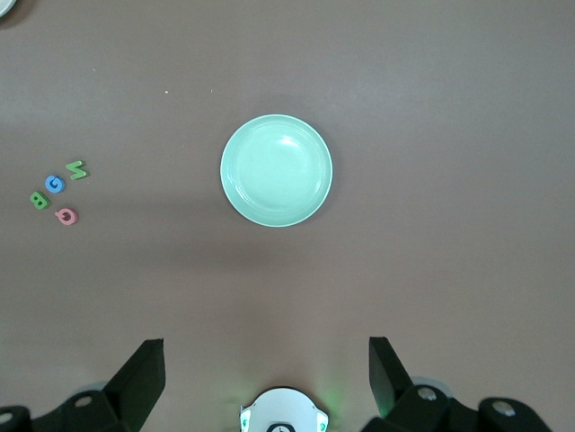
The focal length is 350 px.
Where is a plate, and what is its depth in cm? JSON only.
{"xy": [276, 168], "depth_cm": 63.5}
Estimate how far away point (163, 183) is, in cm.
65.3
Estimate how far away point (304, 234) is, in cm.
66.3
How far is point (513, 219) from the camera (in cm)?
64.0
